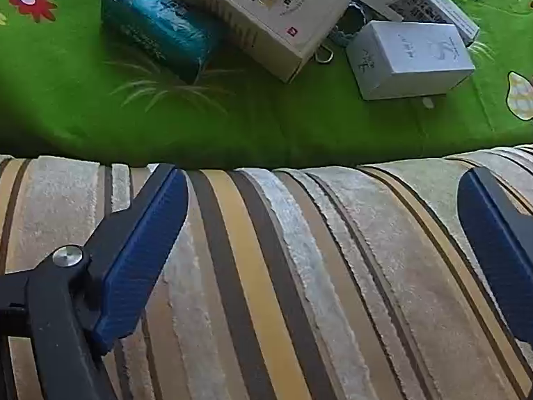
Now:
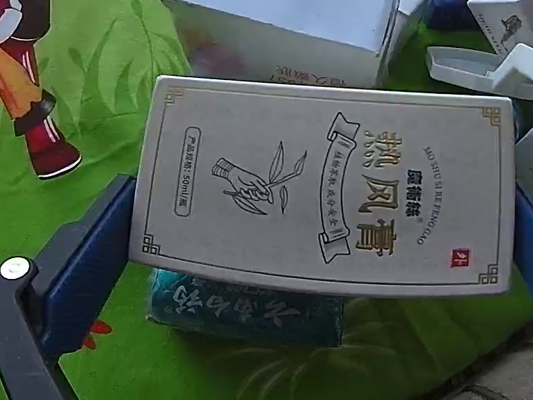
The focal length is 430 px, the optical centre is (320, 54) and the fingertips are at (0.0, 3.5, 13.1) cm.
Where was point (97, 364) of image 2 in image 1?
[32, 31]
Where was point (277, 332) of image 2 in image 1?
[171, 35]
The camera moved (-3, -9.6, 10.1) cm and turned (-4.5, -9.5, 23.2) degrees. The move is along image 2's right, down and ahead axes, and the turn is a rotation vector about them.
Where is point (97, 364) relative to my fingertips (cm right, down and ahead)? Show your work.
Match in image 1: (32, 31)
Lens distortion: too large to triangulate
Depth by eye ≈ 12.1 cm
Right of the camera ≈ -8.9 cm
Down from the camera ≈ 12.4 cm
Offset = (right, down, depth) - fingertips = (-8.9, 12.4, 12.1) - (0.0, 3.5, 13.1) = (-8.9, 8.9, -1.0) cm
Between the fingers? no
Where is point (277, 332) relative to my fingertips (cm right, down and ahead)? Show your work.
Match in image 1: (171, 35)
Lens distortion: too large to triangulate
Depth by eye ≈ 12.5 cm
Right of the camera ≈ -1.5 cm
Down from the camera ≈ 9.5 cm
Offset = (right, down, depth) - fingertips = (-1.5, 9.5, 12.5) - (0.0, 3.5, 13.1) = (-1.5, 6.0, -0.6) cm
Between the fingers? no
